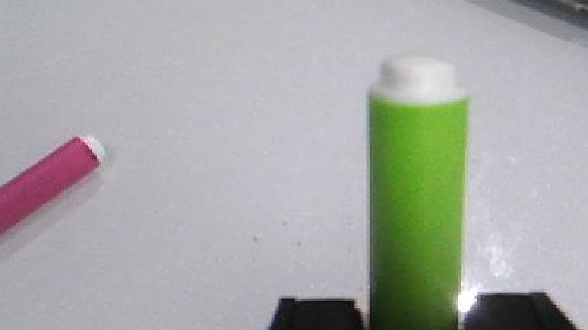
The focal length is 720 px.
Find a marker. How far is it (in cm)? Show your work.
Location: (414, 288)
Opposite edges: (369, 290), (460, 290)
Size in the image = 460 - 369 = 91 px
Physical size ~ 1.4 cm
Distance from the camera = focal length * physical size / size in the image = 720 * 1.4 / 91 = 11.1 cm
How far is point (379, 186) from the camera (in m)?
0.102
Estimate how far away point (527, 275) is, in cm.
27.8
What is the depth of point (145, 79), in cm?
35.0
